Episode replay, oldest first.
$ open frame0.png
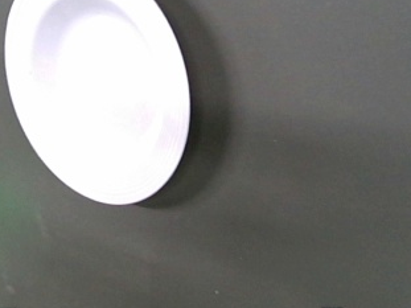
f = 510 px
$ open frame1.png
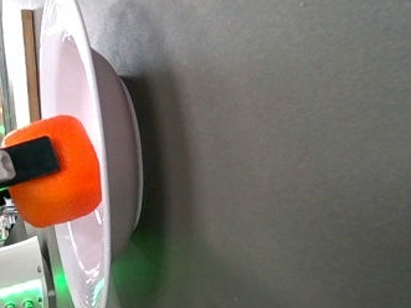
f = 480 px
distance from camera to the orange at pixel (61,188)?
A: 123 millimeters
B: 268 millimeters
B
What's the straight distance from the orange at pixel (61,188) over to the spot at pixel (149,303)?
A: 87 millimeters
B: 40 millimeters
A
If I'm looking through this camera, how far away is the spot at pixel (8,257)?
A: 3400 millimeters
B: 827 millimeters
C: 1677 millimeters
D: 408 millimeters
B
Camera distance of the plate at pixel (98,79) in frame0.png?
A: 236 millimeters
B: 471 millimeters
B
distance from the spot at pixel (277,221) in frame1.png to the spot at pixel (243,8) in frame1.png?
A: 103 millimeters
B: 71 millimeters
B
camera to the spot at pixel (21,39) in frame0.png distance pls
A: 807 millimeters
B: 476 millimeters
B
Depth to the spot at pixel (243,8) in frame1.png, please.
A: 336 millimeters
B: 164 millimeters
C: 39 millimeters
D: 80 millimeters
B
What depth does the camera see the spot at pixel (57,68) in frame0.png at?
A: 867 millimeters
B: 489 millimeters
B
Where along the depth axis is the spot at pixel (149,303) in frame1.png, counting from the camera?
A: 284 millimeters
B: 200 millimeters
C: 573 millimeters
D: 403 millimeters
A
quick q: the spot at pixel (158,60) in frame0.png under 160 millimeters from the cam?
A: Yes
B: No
B
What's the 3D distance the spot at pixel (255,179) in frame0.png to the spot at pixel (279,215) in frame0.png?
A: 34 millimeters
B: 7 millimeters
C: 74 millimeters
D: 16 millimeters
A
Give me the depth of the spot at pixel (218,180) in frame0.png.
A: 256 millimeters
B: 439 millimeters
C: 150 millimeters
B
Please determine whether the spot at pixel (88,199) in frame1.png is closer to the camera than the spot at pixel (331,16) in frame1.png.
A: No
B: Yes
A
